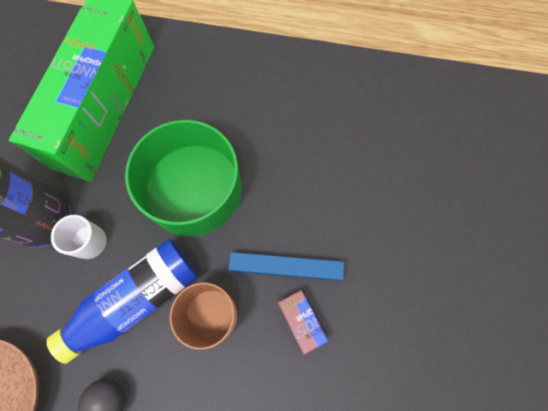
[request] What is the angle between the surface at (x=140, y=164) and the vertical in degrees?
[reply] 1 deg
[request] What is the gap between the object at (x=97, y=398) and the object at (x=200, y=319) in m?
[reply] 0.074 m
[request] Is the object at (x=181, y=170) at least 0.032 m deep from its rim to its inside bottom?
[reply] Yes
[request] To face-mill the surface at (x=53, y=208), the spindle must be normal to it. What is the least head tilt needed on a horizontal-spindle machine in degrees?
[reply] 0 deg
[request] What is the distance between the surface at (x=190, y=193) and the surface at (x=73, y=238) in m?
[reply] 0.132 m
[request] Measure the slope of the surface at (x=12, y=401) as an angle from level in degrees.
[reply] 0 deg
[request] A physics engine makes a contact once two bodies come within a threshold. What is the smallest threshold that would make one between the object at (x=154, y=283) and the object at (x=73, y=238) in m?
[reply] 0.039 m
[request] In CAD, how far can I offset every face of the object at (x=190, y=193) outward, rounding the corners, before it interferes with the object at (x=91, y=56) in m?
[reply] 0.058 m
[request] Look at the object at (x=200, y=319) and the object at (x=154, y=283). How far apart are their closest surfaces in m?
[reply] 0.009 m
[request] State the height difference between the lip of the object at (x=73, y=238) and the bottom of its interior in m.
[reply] 0.036 m
